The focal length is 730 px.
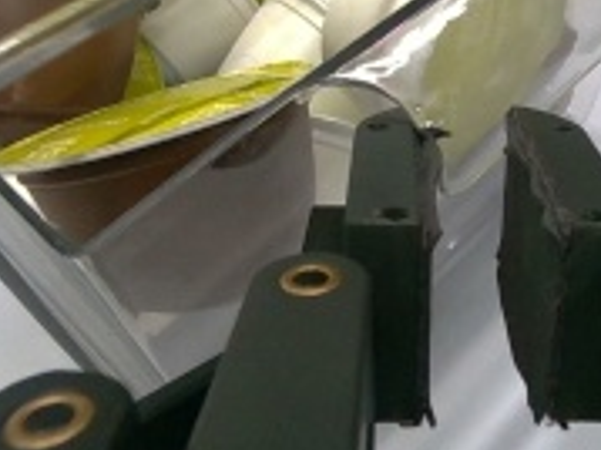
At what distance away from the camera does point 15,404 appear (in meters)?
0.063

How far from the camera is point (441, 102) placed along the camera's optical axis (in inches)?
4.33

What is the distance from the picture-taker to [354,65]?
0.098m

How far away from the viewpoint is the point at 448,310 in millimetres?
187

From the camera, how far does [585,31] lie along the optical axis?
0.124m

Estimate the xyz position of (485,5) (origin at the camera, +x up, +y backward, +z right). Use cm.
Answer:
(3.3, -10.4, 2.7)

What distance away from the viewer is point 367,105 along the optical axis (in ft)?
0.338

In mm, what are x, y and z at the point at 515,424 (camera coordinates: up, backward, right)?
(-47, -169, 51)

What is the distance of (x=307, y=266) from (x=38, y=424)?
0.027m

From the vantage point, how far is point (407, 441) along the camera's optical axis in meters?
0.171

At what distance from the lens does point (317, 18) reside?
14.4cm

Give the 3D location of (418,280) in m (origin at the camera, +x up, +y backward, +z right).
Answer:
(-0.006, -0.078, 0.013)

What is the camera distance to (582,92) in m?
0.213
